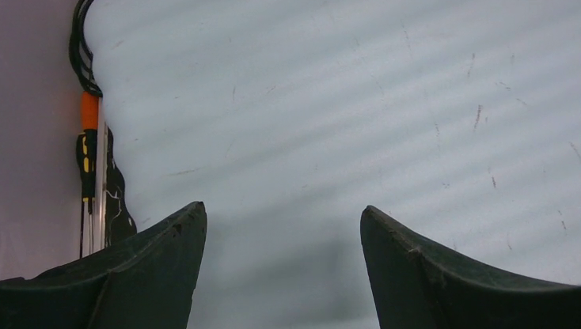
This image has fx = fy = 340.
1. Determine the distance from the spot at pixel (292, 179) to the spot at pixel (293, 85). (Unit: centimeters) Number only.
5.4
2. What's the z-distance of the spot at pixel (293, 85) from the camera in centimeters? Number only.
19.7
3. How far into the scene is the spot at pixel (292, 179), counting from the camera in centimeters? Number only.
18.7
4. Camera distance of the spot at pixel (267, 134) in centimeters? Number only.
19.4
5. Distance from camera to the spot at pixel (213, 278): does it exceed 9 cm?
yes
